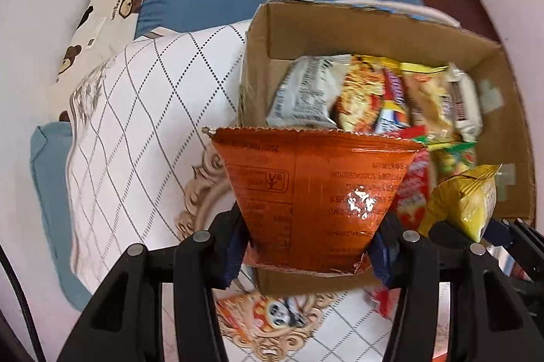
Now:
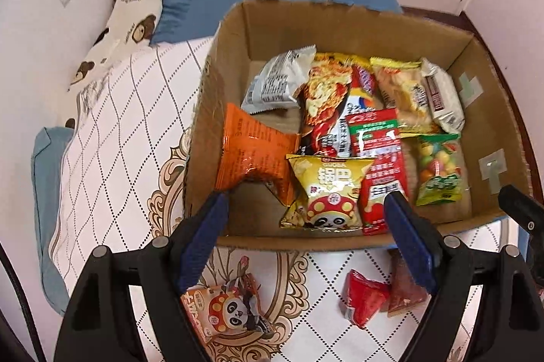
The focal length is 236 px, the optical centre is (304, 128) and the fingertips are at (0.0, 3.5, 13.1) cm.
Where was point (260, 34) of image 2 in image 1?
[283, 32]
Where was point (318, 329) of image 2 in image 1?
[345, 315]
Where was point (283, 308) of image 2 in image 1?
[315, 301]
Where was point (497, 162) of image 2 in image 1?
[507, 174]
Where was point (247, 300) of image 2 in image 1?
[286, 301]
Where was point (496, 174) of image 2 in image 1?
[504, 185]
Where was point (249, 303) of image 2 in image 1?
[288, 303]
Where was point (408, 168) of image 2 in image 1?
[431, 180]
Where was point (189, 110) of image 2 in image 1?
[208, 123]
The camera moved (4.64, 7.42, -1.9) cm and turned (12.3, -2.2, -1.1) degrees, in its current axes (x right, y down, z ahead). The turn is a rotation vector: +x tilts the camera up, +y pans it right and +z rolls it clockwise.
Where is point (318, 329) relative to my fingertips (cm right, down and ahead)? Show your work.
Same point in image 1: (345, 315)
Lens distortion: too large to triangulate
Depth by eye ~ 21.1 cm
Right of the camera ~ 1.7 cm
Down from the camera ~ 24.7 cm
Offset = (right, down, depth) - fingertips = (1.7, 24.7, 21.1) - (0.0, 3.5, 13.1) = (1.7, 21.2, 8.0) cm
If I closed now, would that point be between the fingertips? no
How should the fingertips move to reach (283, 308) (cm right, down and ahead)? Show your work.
Same point in image 1: (315, 301)
Lens distortion: too large to triangulate
Depth by eye ~ 22.1 cm
Right of the camera ~ -2.6 cm
Down from the camera ~ 21.5 cm
Offset = (right, down, depth) - fingertips = (-2.6, 21.5, 22.1) - (0.0, 3.5, 13.1) = (-2.6, 18.0, 9.0) cm
If I closed now, would that point be between the fingertips? no
